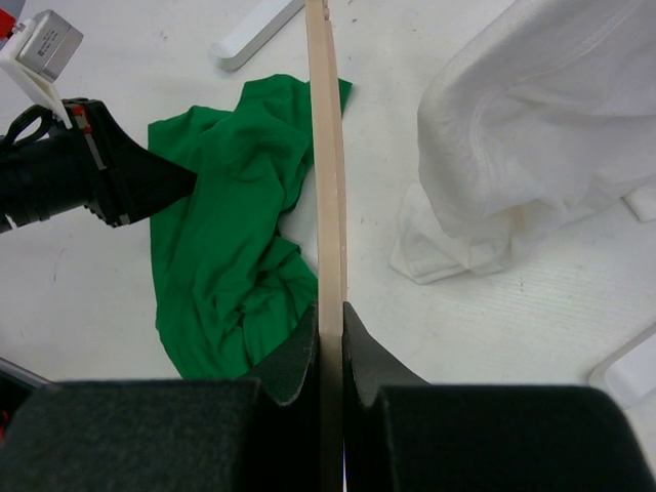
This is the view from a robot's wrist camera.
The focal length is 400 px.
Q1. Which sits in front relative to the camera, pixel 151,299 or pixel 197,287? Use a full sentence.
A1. Measured from the camera, the closer of pixel 151,299 and pixel 197,287 is pixel 197,287.

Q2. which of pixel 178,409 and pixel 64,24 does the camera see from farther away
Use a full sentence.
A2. For pixel 178,409 versus pixel 64,24, the deeper object is pixel 64,24.

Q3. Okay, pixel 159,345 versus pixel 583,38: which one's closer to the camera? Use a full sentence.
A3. Between pixel 159,345 and pixel 583,38, the one more in the foreground is pixel 583,38.

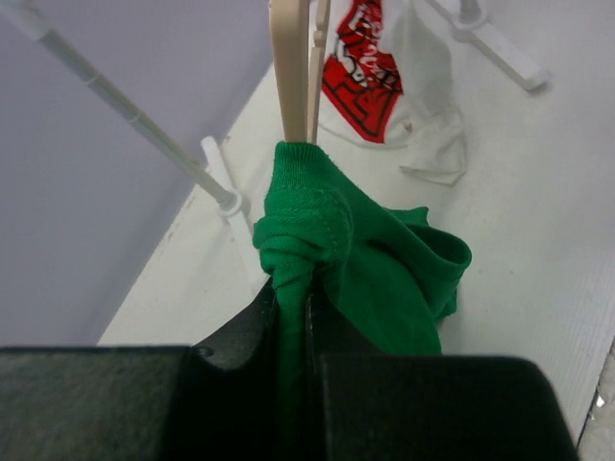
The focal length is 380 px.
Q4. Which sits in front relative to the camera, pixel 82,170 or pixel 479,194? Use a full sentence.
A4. Measured from the camera, the closer of pixel 82,170 and pixel 479,194 is pixel 479,194.

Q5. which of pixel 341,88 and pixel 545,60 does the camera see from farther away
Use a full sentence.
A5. For pixel 341,88 versus pixel 545,60, the deeper object is pixel 341,88.

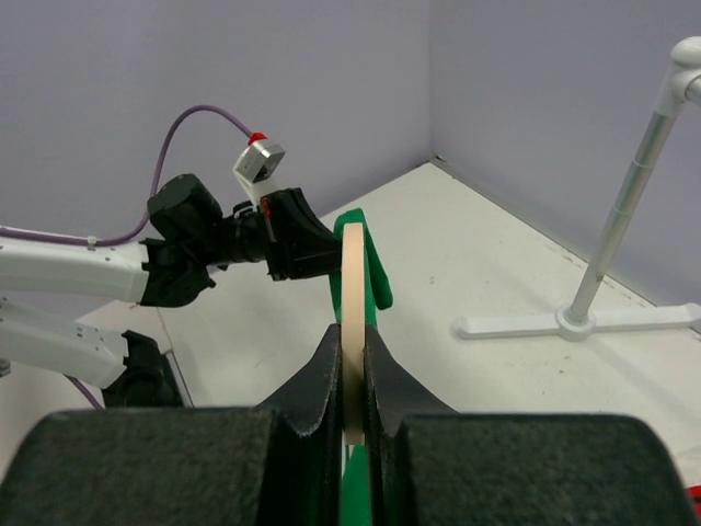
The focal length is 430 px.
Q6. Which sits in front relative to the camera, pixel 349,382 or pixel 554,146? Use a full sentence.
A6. Measured from the camera, the closer of pixel 349,382 and pixel 554,146 is pixel 349,382.

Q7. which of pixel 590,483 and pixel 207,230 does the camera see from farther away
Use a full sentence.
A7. For pixel 590,483 versus pixel 207,230, the deeper object is pixel 207,230.

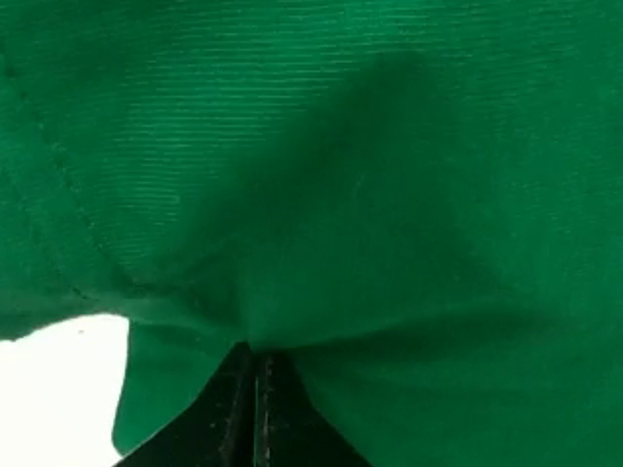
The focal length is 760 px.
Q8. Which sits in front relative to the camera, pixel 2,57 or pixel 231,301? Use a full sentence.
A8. Measured from the camera, the closer of pixel 2,57 and pixel 231,301 is pixel 2,57.

